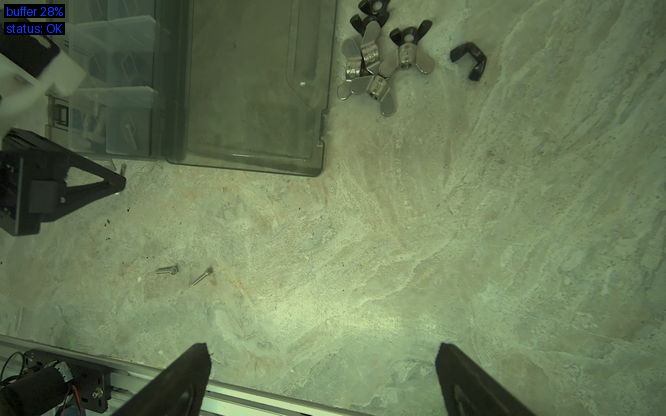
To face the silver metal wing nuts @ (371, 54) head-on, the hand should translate six centimetres to the right and twelve centimetres up.
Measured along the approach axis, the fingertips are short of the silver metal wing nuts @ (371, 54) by twenty-three centimetres.
